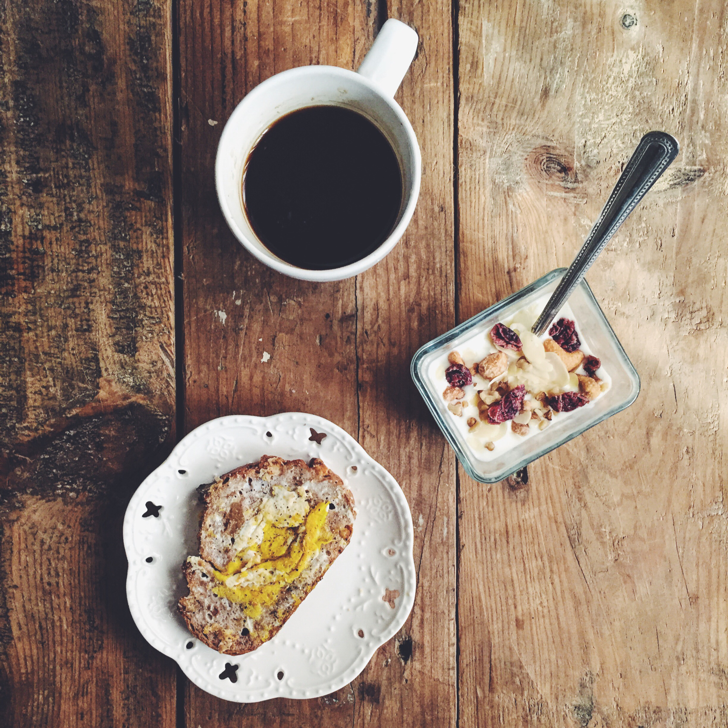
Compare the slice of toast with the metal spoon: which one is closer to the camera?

The metal spoon

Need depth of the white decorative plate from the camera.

44.2 centimetres

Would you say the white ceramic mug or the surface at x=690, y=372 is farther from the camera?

The surface at x=690, y=372

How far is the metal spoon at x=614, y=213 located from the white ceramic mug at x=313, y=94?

15.3 centimetres

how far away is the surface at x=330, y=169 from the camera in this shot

40.0 centimetres

